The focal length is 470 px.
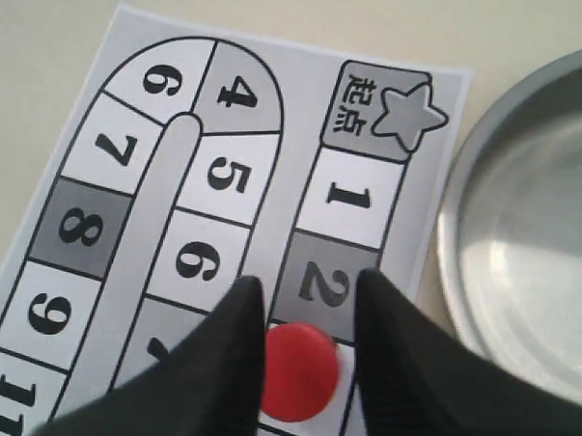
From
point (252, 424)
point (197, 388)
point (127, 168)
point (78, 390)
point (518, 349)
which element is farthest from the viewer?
point (127, 168)

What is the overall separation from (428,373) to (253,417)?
43 mm

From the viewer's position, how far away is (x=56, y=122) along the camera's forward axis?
0.275 metres

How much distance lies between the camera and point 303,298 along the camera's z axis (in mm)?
235

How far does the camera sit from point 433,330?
0.087 metres

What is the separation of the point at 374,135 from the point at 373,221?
47mm

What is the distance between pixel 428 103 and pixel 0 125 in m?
0.244

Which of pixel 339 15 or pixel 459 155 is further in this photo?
pixel 339 15

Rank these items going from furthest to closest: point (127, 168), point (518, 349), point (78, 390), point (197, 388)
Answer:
point (127, 168) > point (78, 390) > point (518, 349) > point (197, 388)

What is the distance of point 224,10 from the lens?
0.916 ft

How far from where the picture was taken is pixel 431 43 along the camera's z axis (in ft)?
0.843

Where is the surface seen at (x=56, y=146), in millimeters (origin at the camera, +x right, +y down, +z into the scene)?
(-134, -41, 272)

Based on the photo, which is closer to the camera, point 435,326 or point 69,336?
point 435,326

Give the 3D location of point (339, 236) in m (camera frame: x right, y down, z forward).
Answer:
(0.024, 0.009, 0.239)

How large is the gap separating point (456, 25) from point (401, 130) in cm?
6.8

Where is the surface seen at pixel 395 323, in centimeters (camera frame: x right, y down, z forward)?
(1.9, 1.9, 8.9)

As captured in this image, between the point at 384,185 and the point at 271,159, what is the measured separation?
61mm

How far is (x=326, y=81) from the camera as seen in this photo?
26.0 cm

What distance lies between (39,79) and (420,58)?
0.730 ft

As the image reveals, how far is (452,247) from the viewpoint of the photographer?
188mm

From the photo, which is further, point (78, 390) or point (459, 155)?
point (78, 390)

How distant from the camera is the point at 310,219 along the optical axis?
244mm

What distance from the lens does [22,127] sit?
0.909ft
